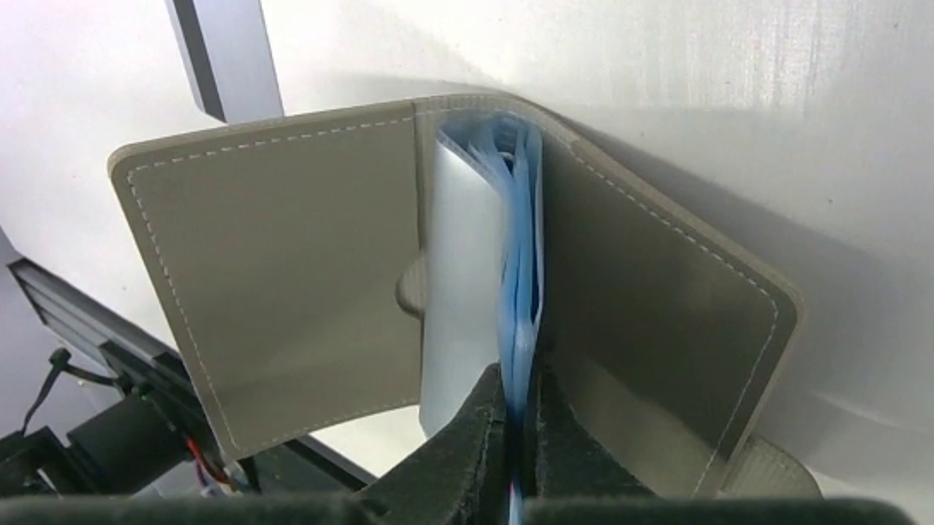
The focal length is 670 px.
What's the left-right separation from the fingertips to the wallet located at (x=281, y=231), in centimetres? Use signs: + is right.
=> -5.2
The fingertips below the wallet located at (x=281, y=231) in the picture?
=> Yes.
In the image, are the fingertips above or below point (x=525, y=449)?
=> Above.
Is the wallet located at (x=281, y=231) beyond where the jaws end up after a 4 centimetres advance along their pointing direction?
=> No.
